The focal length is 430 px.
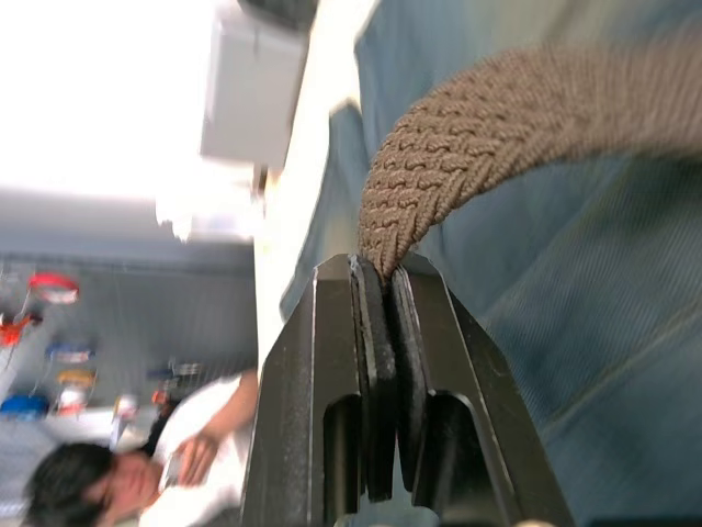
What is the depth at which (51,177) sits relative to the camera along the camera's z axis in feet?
2.592

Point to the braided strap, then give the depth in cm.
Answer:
[461,165], 7.3 cm

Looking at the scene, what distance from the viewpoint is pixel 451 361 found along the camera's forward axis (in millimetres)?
60

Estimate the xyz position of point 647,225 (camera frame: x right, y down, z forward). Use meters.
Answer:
(0.086, -0.009, 0.121)

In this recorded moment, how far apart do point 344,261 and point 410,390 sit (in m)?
0.028

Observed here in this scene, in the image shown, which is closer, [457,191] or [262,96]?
[457,191]

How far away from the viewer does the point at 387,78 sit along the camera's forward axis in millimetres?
295

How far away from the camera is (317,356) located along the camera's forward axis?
0.198 ft

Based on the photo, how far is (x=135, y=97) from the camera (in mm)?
669

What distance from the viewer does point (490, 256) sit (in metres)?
0.187

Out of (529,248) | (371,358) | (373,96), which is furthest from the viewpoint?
(373,96)

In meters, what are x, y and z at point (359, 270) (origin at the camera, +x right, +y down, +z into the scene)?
(0.001, 0.003, 0.077)

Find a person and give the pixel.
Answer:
(165,460)

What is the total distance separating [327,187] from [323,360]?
0.363 meters

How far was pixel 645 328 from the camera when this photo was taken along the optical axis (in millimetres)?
119

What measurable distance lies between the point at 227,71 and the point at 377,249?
0.513 meters

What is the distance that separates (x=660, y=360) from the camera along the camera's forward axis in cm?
11.4

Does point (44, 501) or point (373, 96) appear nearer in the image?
point (373, 96)
